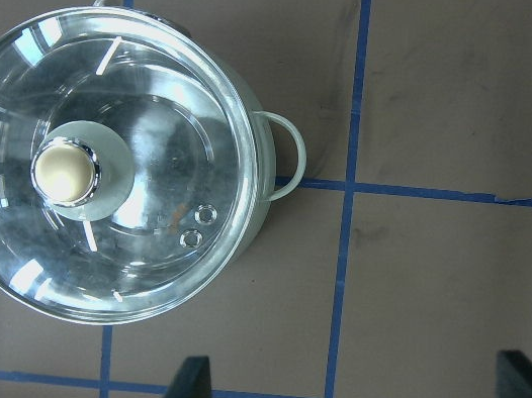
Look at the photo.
Query: How far into the scene is the lid, counting from the camera (millimetres)? Reply in plain English.
Result: The distance from the camera to the lid is 321 millimeters.
Query: Before approaching the lid, how far must I move horizontally and vertically to be lined up (millimetres)? Reply in plain English.
Result: Aiming the tool tip at the lid without moving forward requires 145 millimeters left and 68 millimeters up.
